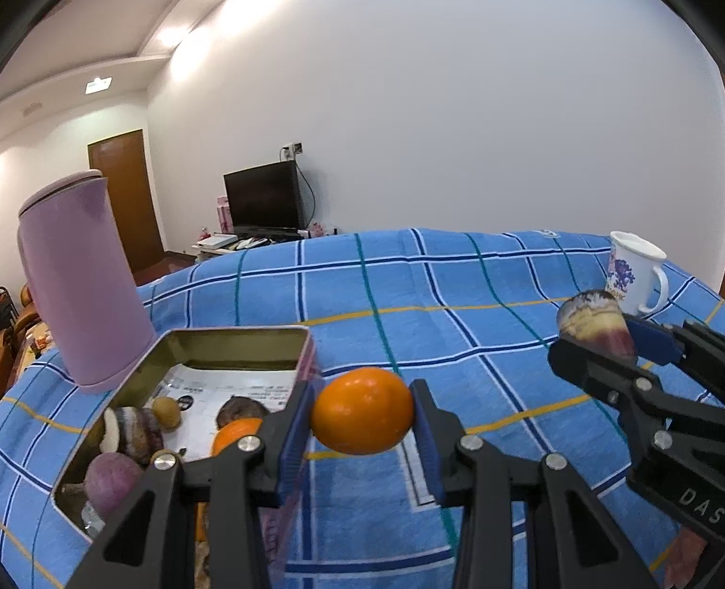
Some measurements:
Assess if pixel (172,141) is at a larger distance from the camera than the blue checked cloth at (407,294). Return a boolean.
True
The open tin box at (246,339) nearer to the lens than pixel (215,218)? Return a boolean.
True
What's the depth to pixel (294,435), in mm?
82 millimeters.
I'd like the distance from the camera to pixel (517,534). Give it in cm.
9.7 centimeters.
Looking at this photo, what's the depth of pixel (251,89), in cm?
162.3 centimeters.
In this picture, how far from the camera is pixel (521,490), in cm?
5.8 centimeters.
